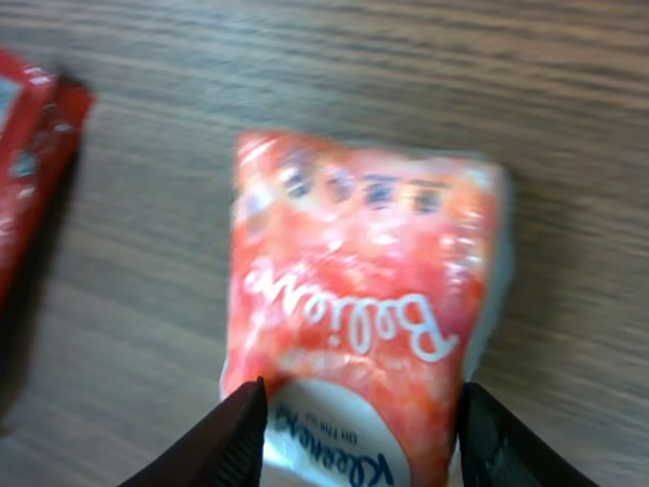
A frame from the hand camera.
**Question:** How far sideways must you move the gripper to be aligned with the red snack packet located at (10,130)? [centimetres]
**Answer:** left by 10.1

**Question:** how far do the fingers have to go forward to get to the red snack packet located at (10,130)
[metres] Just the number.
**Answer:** 0.053

